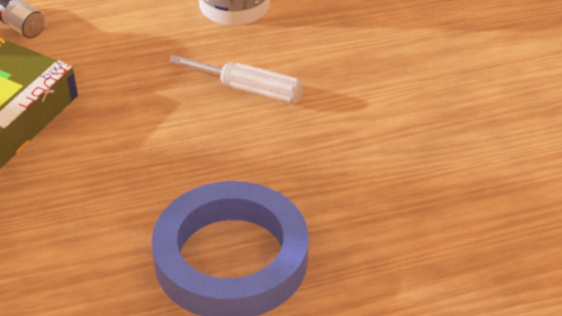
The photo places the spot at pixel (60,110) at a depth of 0.903 m.
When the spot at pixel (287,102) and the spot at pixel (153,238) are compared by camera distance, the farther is the spot at pixel (287,102).
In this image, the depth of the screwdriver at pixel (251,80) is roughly 0.906 m.
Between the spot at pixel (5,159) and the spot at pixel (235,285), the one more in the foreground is the spot at pixel (235,285).
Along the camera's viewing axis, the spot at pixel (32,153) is 0.870 m out.
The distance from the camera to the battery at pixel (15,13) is 0.961 m.
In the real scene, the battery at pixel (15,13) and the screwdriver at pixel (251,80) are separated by 0.223 m, point to point.
